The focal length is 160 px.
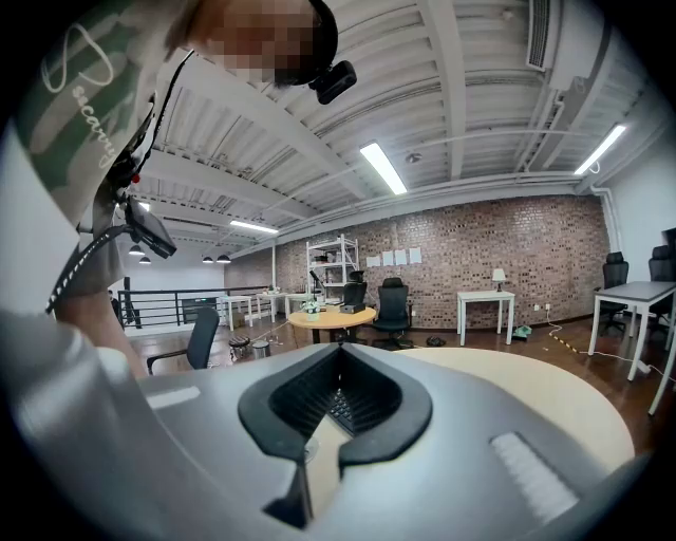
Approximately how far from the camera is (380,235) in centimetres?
326.9

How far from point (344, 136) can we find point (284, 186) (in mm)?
1600

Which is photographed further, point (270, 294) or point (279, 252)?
point (279, 252)

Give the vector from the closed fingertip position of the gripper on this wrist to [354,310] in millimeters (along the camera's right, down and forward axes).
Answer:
(133, 420, 1582)

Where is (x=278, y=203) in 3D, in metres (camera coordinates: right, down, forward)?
(-1.194, -1.171, 2.730)

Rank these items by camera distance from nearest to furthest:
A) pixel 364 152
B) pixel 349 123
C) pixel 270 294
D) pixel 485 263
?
pixel 364 152 < pixel 349 123 < pixel 485 263 < pixel 270 294

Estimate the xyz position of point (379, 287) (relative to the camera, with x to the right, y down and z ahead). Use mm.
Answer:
(640, 371, 2703)

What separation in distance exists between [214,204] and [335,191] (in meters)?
2.854

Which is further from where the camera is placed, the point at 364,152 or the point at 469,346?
the point at 469,346

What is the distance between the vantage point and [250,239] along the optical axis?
509.7 centimetres

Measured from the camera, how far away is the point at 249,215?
3964mm

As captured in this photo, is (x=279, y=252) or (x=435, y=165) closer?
(x=435, y=165)

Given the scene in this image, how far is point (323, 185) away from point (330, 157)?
1.021 metres

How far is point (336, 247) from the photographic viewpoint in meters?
3.583

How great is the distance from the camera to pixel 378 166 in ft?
5.215

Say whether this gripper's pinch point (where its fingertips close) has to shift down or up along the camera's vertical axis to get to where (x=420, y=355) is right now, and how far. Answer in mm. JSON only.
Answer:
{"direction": "down", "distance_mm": 384}

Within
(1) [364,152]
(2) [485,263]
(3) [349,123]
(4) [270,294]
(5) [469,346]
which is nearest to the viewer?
(1) [364,152]

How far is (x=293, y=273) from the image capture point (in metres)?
4.594

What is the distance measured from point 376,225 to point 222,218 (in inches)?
155.33

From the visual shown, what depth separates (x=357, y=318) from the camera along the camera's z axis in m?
1.502

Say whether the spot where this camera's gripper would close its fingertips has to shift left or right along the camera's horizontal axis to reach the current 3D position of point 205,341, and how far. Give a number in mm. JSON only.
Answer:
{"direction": "left", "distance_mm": 770}

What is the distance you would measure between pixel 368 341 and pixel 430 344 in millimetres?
1000

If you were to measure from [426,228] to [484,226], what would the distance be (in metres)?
1.067

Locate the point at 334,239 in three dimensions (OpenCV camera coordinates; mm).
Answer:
(-208, -671, 3894)

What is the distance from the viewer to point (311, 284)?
394.2 centimetres

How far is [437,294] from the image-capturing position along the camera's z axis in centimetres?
264.0

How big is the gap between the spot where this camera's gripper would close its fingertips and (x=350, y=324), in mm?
1328
